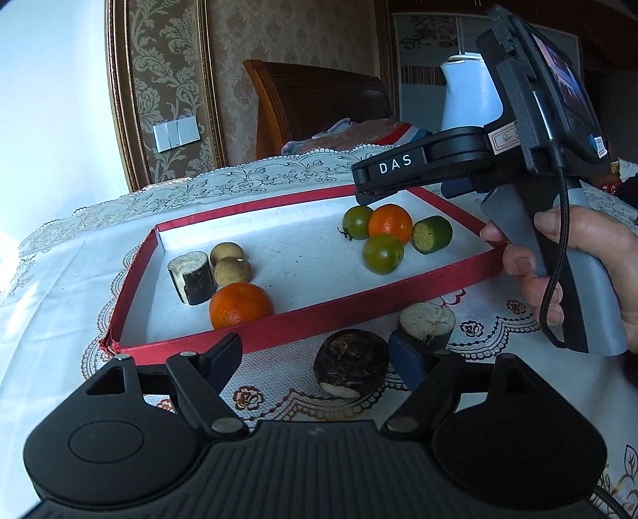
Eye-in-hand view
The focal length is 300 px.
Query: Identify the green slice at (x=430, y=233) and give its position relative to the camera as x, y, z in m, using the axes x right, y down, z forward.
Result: [0.102, -0.029, 0.256]
